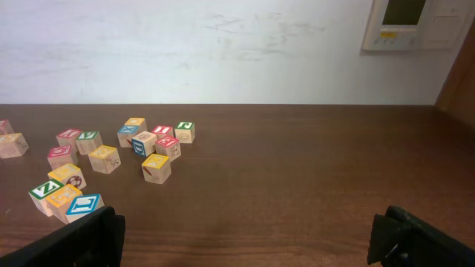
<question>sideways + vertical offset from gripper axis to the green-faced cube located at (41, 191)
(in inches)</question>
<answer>9.6 inches left; 4.7 inches down</answer>
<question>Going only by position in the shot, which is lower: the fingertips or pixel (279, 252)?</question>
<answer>Pixel (279, 252)</answer>
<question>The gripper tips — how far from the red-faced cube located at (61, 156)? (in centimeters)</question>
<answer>38.0 centimeters</answer>
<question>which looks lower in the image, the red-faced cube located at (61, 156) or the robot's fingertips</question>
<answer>The robot's fingertips</answer>
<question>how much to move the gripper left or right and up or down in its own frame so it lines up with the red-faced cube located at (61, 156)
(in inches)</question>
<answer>10.5 inches left; 4.5 inches down</answer>
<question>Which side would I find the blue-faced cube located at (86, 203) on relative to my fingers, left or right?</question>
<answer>Left</answer>
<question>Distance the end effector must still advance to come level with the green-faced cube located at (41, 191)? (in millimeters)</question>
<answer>167 millimeters</answer>
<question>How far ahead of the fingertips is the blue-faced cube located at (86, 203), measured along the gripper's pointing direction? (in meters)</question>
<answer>0.150 meters</answer>
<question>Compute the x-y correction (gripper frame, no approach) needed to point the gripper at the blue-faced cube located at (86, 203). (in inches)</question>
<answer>7.0 inches left; 4.8 inches down</answer>
